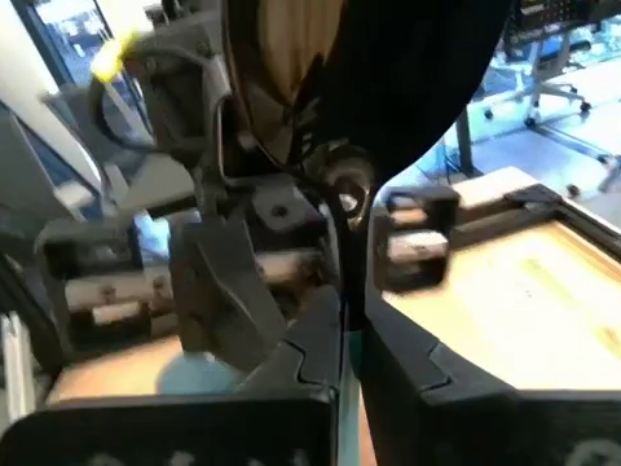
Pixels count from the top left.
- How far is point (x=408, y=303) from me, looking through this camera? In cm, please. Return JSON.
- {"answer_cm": 51.8}
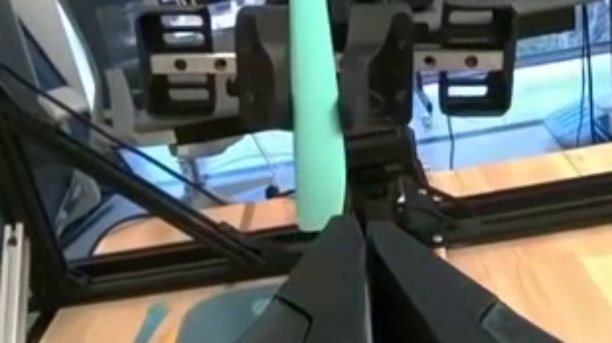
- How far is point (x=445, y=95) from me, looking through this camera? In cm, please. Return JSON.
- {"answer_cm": 32.9}
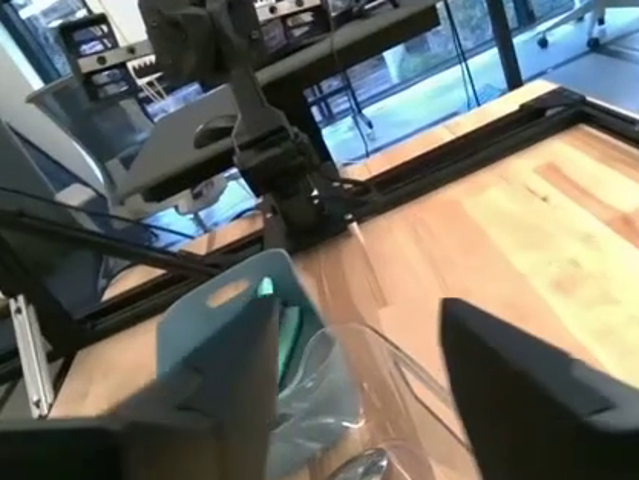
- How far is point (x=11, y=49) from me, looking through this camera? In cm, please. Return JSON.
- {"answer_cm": 301.4}
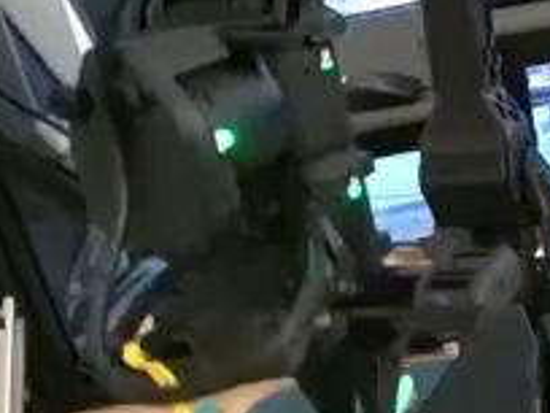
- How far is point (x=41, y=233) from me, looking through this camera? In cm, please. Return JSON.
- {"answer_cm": 70.7}
